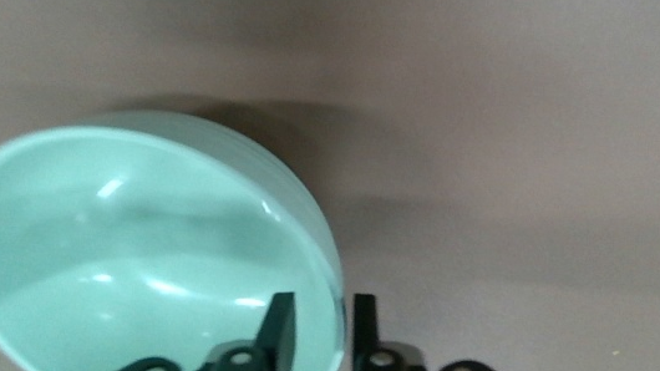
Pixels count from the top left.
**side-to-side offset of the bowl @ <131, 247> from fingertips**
left 0.086 meters

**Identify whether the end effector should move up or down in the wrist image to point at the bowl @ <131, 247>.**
up

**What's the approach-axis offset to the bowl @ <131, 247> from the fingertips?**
0.043 meters

